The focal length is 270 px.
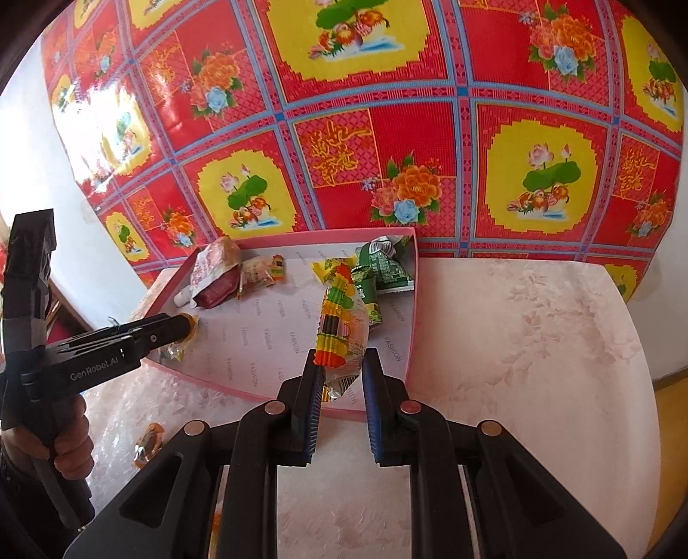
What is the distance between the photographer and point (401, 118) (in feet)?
0.549

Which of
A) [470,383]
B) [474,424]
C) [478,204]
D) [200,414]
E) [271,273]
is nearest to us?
[474,424]

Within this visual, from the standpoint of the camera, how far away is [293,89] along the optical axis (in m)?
0.164

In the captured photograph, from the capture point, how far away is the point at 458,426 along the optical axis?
68 mm

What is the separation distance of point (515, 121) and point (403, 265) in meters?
0.153

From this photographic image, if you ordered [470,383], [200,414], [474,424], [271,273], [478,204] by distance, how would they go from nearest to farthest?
[474,424], [470,383], [200,414], [478,204], [271,273]

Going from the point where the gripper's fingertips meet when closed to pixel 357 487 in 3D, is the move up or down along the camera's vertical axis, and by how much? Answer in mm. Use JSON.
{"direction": "down", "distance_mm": 81}

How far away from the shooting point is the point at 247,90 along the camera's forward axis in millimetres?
166

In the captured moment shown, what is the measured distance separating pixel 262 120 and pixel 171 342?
0.195 metres

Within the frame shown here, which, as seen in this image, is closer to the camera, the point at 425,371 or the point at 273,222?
the point at 425,371

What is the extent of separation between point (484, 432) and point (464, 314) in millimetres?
144

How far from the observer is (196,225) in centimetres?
29.3

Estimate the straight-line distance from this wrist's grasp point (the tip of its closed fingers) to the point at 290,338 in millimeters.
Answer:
96

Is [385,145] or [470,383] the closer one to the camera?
[470,383]

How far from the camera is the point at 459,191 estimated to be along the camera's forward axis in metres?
0.200

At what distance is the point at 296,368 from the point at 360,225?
14.5 centimetres

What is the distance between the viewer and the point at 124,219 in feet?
1.005

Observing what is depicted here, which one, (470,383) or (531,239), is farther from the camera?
(531,239)

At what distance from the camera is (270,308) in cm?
24.4

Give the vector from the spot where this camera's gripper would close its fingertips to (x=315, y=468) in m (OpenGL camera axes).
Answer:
(-0.019, -0.076, -0.007)

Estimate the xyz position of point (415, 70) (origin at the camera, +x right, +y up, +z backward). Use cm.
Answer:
(5.0, 15.5, -13.5)

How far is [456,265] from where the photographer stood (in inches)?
9.21

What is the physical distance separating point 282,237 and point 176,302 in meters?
0.153

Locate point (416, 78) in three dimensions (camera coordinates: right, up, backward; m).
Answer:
(0.051, 0.150, -0.140)

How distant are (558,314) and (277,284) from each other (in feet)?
0.870

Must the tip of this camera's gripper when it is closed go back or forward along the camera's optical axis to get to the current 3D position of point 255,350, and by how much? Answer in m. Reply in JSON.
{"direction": "forward", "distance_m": 0.083}

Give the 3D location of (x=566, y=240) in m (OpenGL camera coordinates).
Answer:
(0.226, 0.049, -0.194)
